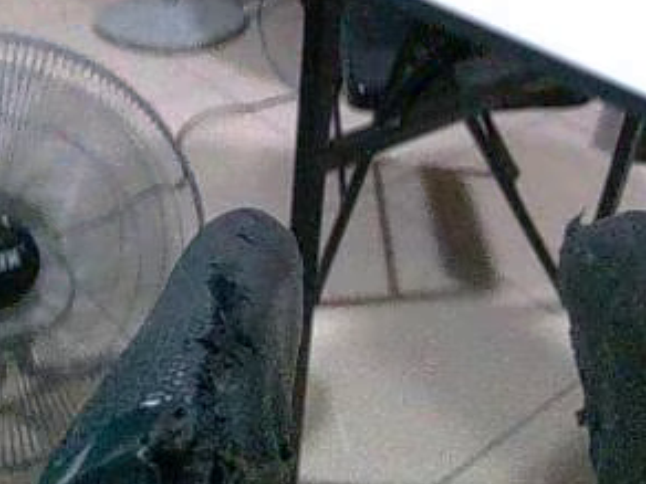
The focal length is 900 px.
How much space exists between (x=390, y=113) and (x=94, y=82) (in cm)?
29.6

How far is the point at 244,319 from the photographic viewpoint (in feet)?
0.25

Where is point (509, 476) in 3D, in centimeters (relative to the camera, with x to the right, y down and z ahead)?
(21.2, 26.4, 103.6)

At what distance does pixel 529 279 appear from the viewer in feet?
4.30

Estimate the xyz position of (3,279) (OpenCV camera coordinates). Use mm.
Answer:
(-293, 33, 846)

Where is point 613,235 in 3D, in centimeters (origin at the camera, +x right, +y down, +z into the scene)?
(3.0, -0.1, 9.1)

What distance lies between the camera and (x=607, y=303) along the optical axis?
0.08 m

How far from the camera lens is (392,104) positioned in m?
0.81

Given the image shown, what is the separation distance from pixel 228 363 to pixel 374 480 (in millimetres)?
993

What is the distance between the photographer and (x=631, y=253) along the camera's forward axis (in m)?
0.09

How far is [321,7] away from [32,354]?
0.47 meters

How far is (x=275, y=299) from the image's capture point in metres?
0.08

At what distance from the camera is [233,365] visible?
0.236ft

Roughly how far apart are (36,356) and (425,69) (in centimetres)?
48.6

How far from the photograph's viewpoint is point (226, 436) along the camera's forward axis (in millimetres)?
67

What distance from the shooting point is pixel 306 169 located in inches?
30.55
